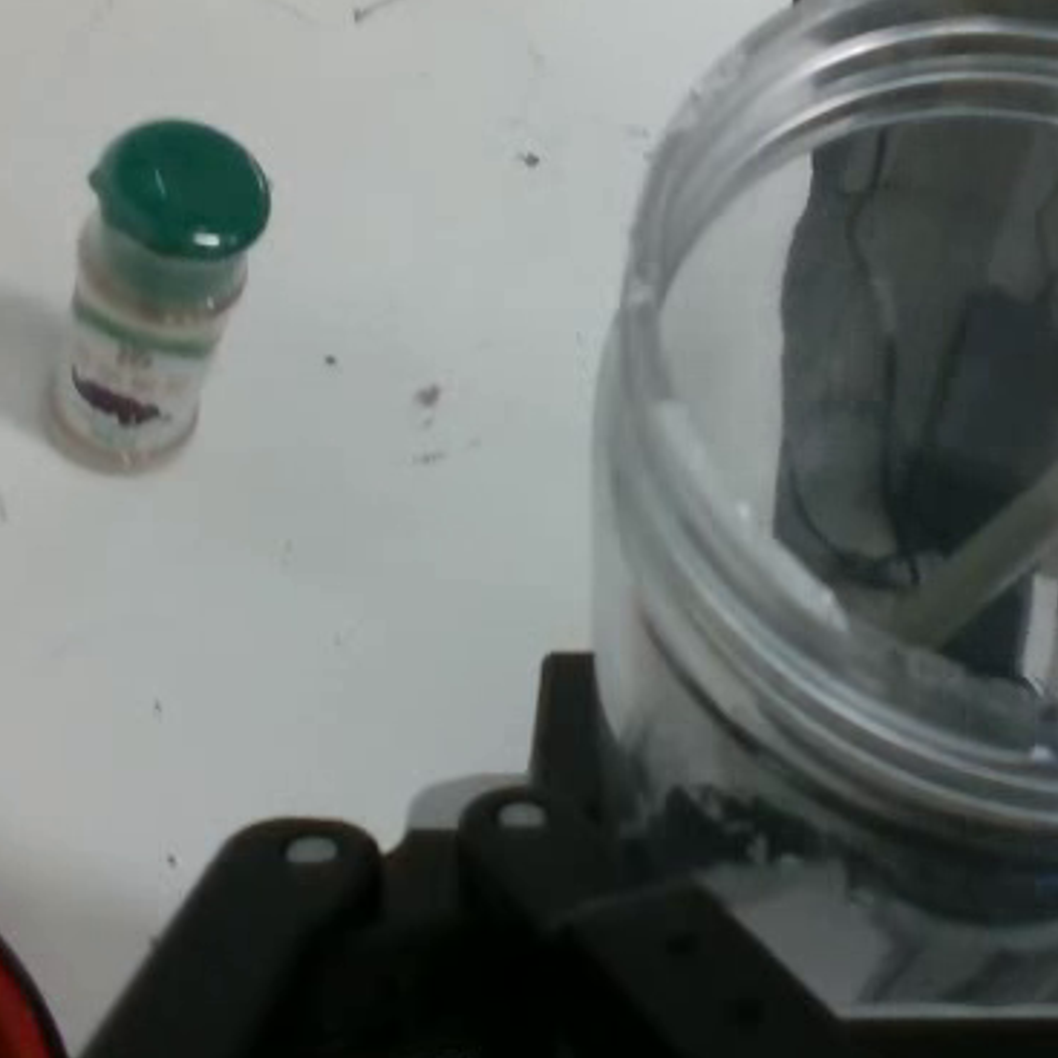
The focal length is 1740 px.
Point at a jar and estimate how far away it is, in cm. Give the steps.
Pixel: (185, 200)
Endpoints: (77, 270), (225, 319)
Size in pixels = √((225 − 77)² + (319 − 270)²) = 156 px
Actual size ≈ 3.4 cm
Distance = focal length × actual size / size in pixels = 1740 × 3.4 / 156 = 37.9 cm
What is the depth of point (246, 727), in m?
0.438
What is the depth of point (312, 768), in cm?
43.9
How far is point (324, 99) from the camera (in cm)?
53.8
